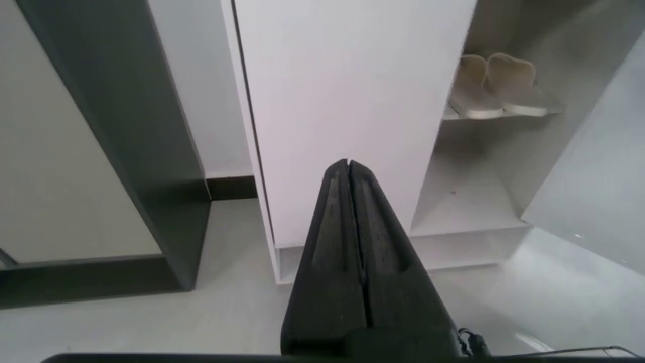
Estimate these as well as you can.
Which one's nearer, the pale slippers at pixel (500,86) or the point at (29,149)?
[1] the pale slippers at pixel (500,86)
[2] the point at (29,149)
[2] the point at (29,149)
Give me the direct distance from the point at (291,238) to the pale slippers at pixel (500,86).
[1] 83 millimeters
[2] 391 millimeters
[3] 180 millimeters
[2] 391 millimeters
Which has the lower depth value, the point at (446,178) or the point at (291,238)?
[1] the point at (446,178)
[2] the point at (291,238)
[2] the point at (291,238)
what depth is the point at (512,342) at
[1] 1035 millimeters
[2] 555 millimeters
[2] 555 millimeters
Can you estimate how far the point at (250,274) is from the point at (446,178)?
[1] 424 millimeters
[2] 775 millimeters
[1] 424 millimeters
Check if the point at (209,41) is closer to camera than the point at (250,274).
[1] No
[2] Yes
[2] Yes
